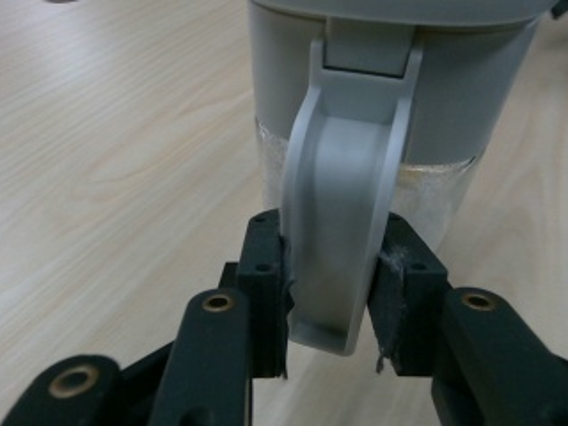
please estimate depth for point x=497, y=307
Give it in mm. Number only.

65

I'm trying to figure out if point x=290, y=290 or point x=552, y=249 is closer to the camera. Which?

point x=290, y=290

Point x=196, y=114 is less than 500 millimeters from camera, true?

Yep.

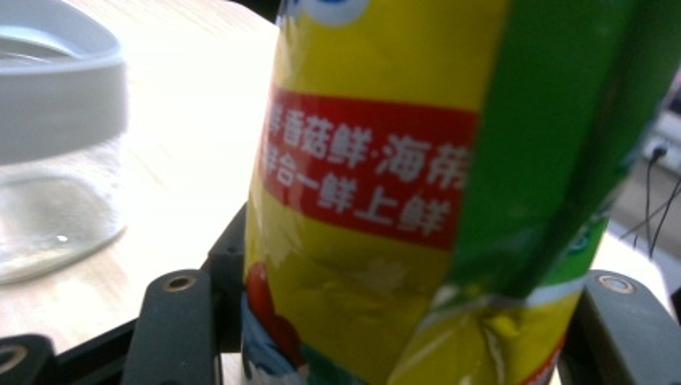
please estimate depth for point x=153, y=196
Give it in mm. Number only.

229

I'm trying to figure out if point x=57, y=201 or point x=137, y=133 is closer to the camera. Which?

point x=57, y=201

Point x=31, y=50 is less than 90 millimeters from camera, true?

Nope.

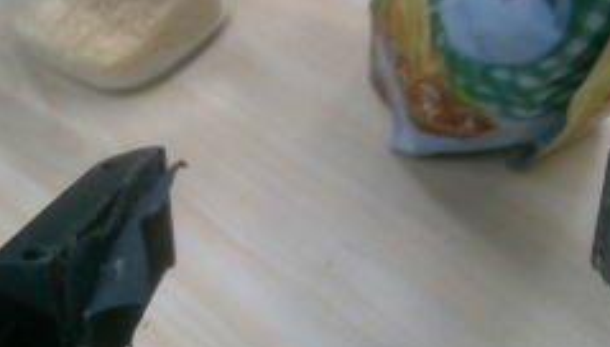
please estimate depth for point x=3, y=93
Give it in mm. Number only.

228

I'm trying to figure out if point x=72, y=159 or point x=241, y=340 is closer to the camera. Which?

point x=241, y=340

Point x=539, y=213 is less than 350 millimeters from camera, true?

Yep.

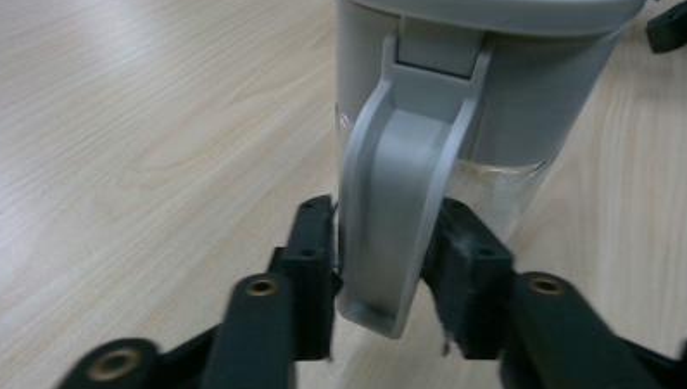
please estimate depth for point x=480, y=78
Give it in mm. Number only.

65

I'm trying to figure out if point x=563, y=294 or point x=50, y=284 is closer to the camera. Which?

point x=563, y=294

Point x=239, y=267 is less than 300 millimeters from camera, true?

Yep.

